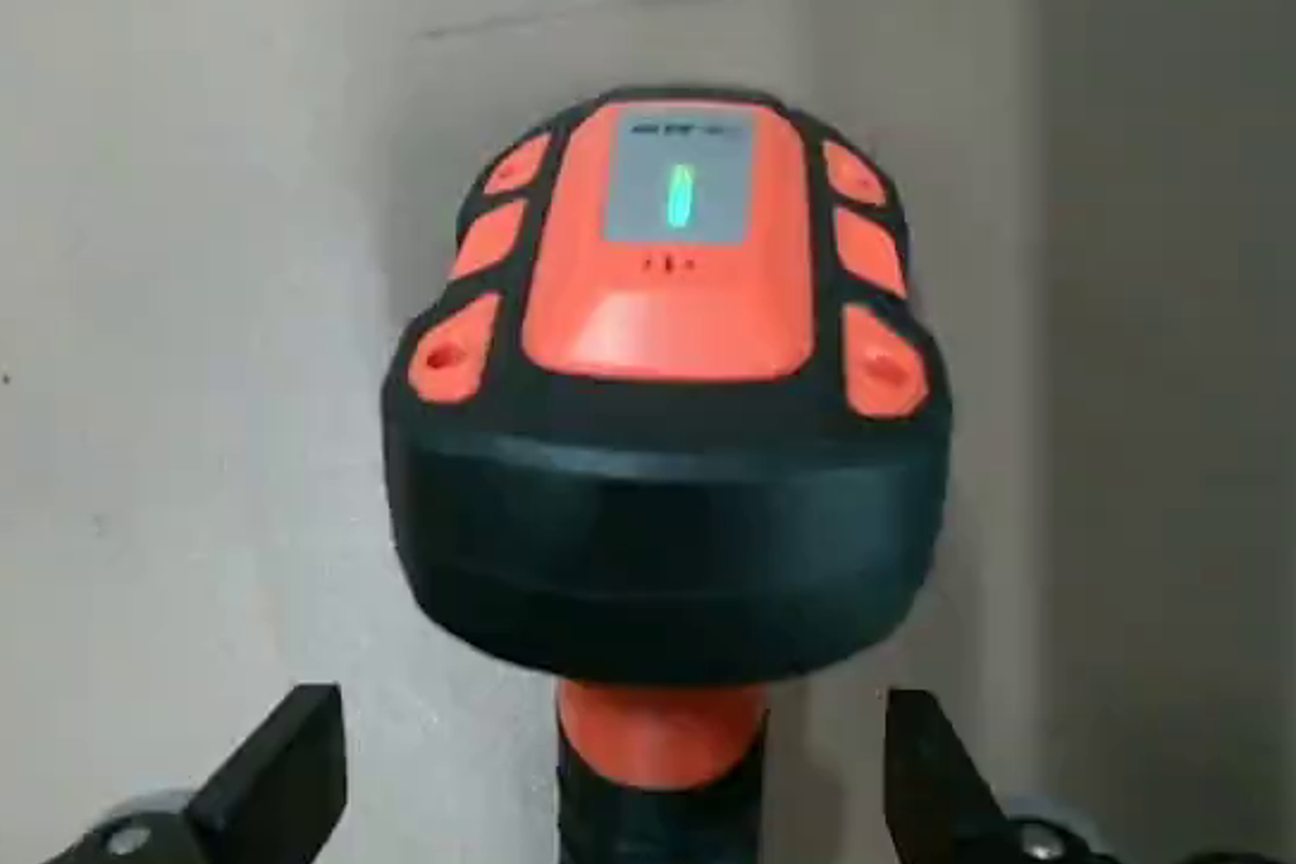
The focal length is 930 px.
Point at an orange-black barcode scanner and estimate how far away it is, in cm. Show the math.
Pixel: (669, 406)
Edge pixels: (395, 527), (936, 527)
Span in pixels = 936 − 395 = 541 px
Actual span ≈ 6.1 cm
Distance from the camera = focal length × actual span / span in pixels = 930 × 6.1 / 541 = 10.5 cm
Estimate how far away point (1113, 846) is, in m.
0.206
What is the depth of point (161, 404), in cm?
19.2
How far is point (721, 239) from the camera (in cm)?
12.0
